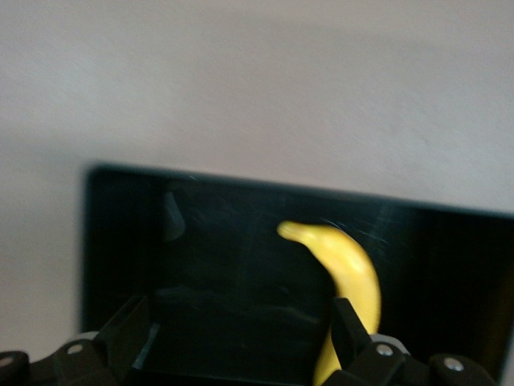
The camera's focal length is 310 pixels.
Please find the distance between the banana at <345, 266> and the gripper's fingertips.

0.148 m.

Please find the distance between the box at <121, 242> and the gripper's fingertips.

0.163 m.

